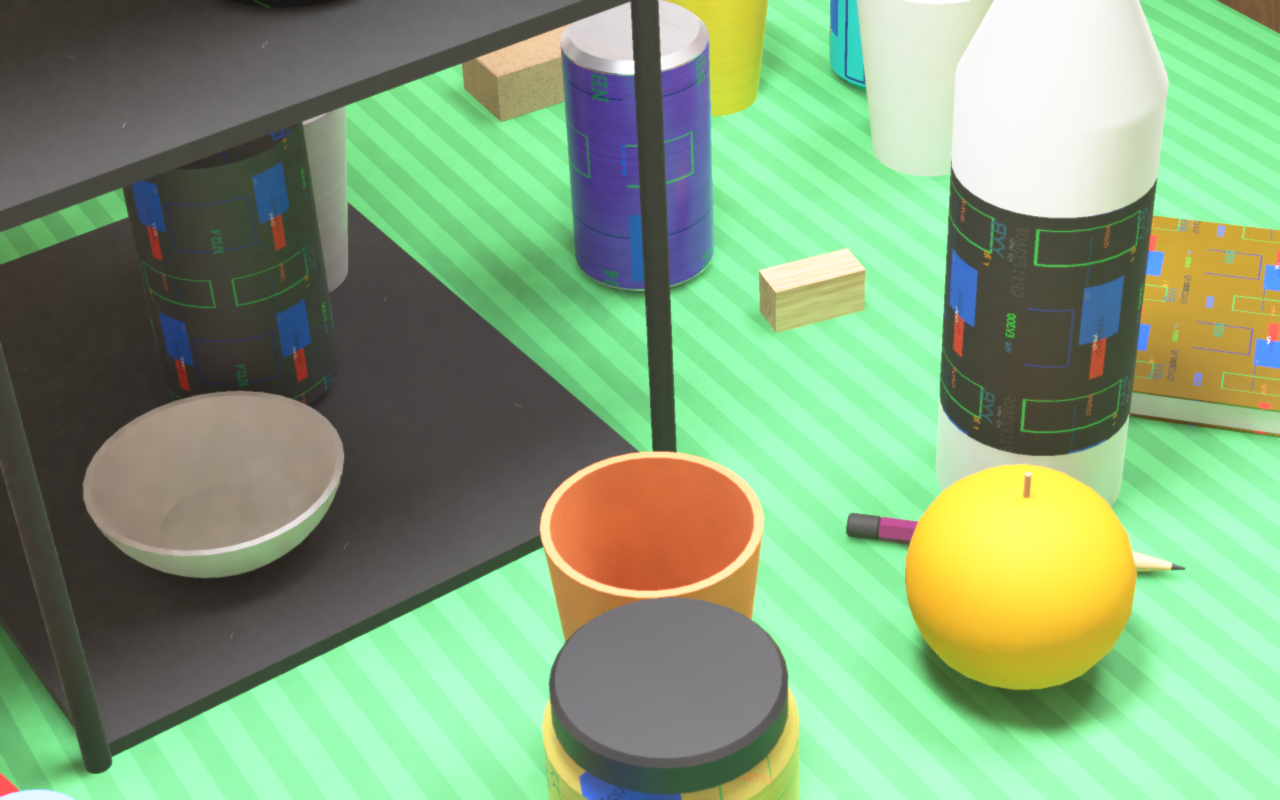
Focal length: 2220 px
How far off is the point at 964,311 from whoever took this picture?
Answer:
84.5 cm.
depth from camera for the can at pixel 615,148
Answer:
98.3 cm.
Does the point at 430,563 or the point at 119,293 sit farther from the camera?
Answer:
The point at 119,293.
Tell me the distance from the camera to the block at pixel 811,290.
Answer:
99.7 cm.
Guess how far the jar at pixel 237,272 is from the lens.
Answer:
89.9 cm.
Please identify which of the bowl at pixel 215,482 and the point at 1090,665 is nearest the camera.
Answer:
The point at 1090,665.
